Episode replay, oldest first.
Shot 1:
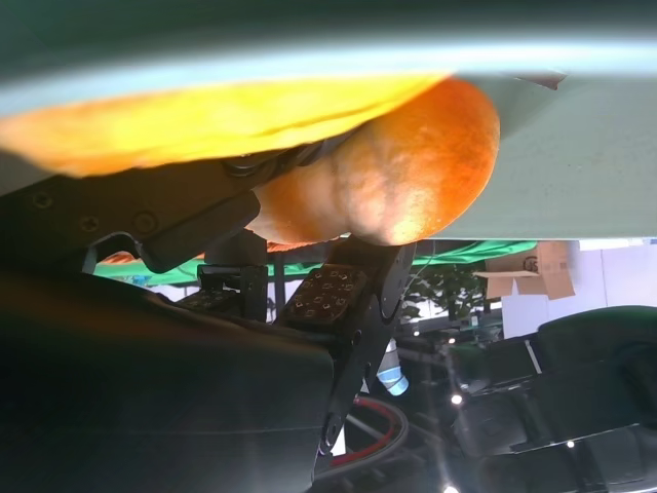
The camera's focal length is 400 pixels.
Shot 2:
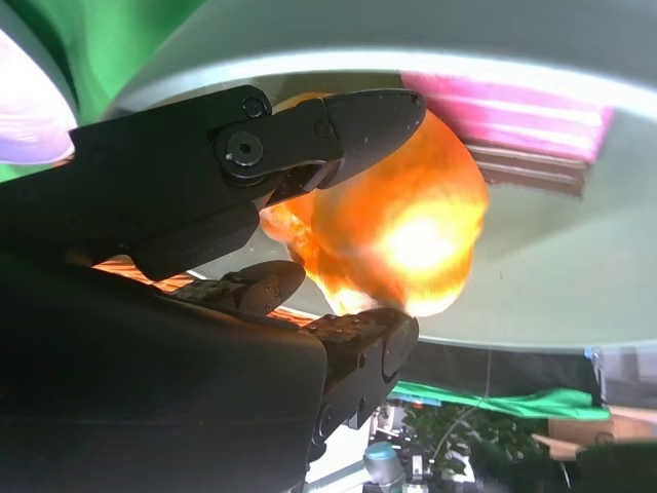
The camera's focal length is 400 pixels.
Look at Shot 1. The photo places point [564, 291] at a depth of 2.15 metres.
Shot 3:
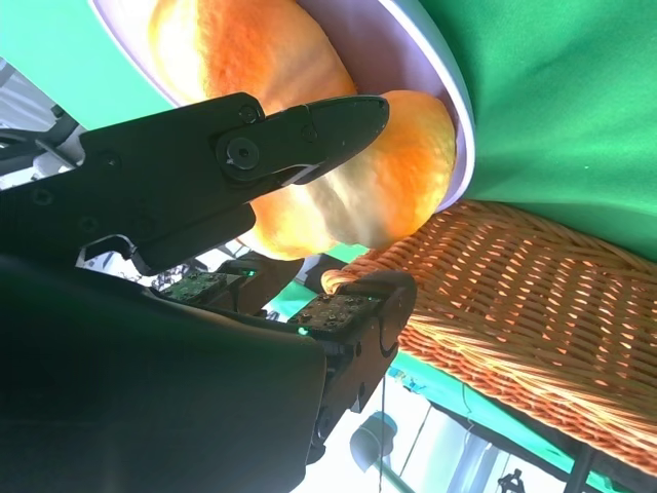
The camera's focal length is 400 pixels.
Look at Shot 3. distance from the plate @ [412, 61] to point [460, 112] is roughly 0.03 metres
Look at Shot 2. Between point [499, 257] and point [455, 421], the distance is 4.03 metres.
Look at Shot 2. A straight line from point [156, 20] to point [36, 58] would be 0.06 metres long.
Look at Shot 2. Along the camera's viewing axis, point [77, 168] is 0.06 metres out.
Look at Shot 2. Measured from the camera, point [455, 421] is 3.74 metres away.
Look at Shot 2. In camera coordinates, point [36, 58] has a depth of 0.17 metres.
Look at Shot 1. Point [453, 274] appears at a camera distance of 4.33 metres.
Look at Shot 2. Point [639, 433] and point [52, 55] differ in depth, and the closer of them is point [52, 55].
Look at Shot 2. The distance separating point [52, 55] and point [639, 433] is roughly 2.45 metres.
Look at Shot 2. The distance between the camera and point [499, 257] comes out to 0.21 metres.
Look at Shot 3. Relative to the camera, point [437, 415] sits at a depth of 1.73 metres.
